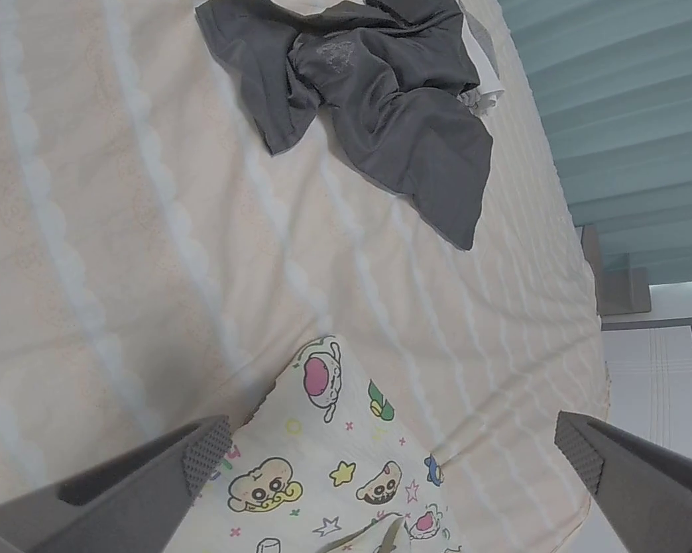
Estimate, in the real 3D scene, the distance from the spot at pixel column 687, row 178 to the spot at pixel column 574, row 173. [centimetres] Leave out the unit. 49.6
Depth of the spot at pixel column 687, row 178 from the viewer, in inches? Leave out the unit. 37.0
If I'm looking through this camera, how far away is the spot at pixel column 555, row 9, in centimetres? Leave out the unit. 92.6
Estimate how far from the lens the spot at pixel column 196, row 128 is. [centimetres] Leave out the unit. 23.6
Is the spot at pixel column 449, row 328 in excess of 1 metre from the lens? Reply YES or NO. NO.
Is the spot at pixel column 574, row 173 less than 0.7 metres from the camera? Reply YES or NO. NO.
